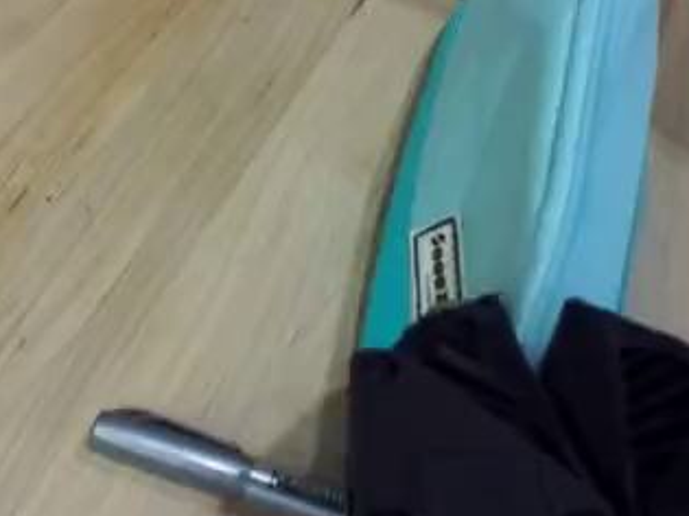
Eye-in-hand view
Q1. Quick one: depth of the point at (162, 75)? Report lengths in millimetres.
A1. 293

Q2. Less than 140 mm between the lens and the point at (57, 274)?
A2. Nope

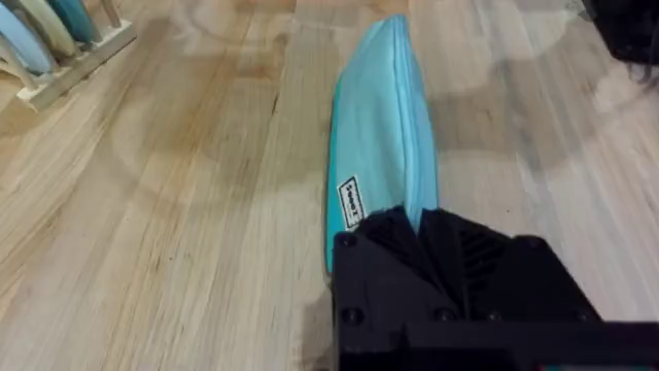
Q3. Quick one: depth of the point at (428, 74)? Report lengths in millimetres.
A3. 396

Q4. Less than 180 mm between the lens and the point at (115, 154)?
A4. Nope

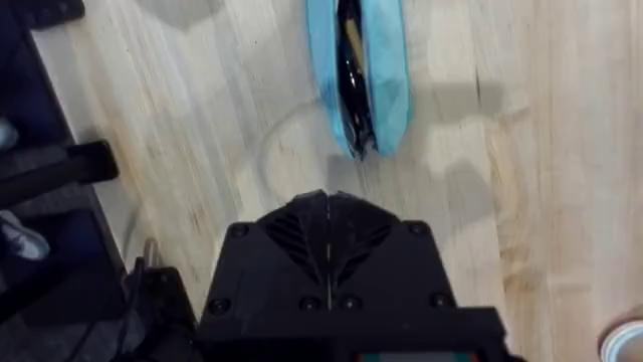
Q5. Quick one: depth of the point at (154, 104)? Report lengths in millimetres.
A5. 402

Q6. Less than 640 mm between the lens and the point at (505, 150)?
A6. Yep

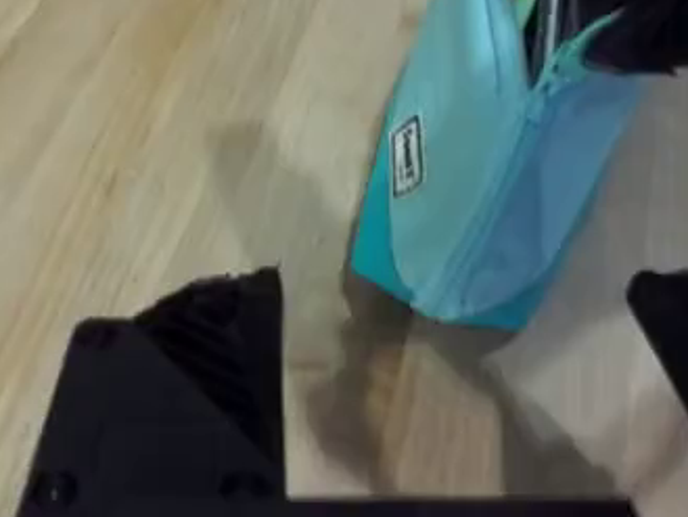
Q7. Quick one: depth of the point at (216, 488)? Report lengths in millimetres.
A7. 106

Q8. Less than 600 mm between the lens and the point at (492, 446)?
A8. Yep

